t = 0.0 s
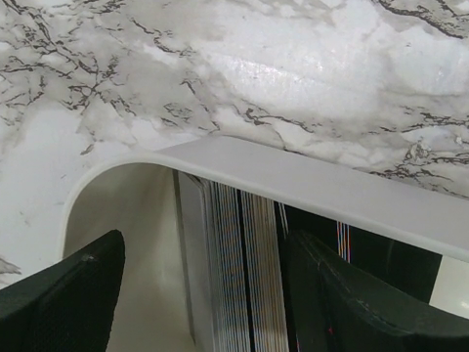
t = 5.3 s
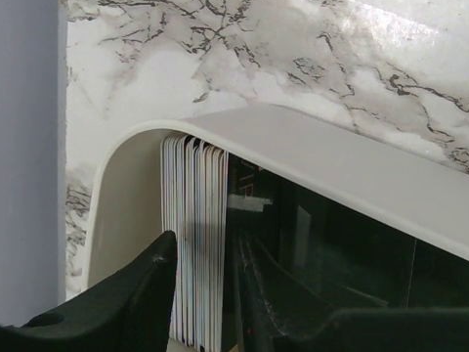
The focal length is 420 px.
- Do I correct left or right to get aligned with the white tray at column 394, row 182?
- Right
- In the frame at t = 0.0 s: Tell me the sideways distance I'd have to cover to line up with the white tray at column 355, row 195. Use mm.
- 52 millimeters to the right
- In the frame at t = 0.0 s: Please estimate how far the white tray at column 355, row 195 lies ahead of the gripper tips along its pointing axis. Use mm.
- 9 millimeters
